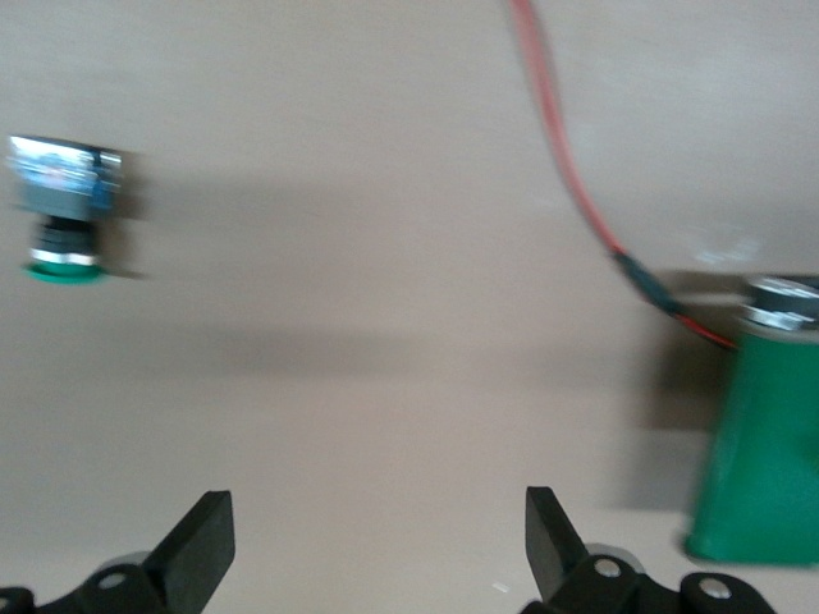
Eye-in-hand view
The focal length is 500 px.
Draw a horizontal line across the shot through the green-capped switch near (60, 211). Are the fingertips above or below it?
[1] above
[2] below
2

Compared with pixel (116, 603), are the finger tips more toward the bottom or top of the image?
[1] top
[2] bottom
1

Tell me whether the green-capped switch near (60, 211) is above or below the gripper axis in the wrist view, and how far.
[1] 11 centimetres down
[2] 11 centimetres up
2

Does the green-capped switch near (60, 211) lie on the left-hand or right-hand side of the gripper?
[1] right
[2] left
2

